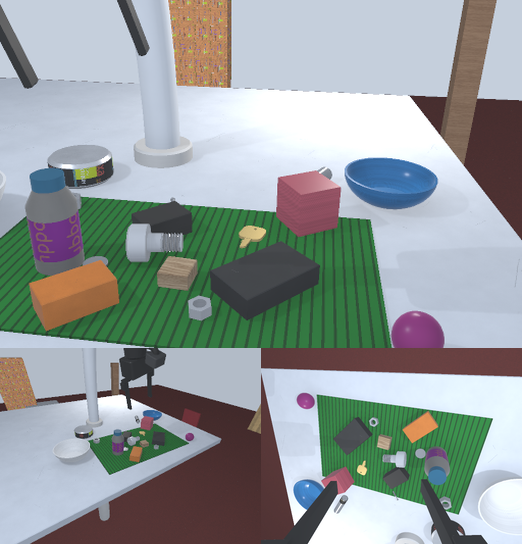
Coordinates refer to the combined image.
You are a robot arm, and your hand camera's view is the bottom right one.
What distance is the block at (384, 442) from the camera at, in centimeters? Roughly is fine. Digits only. 34
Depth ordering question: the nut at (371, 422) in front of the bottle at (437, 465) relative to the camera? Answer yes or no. No.
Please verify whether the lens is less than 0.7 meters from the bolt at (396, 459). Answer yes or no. Yes.
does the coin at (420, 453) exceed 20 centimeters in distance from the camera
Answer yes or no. Yes.
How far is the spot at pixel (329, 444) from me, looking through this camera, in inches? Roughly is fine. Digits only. 16
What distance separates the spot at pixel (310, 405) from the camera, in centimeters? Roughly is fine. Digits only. 36
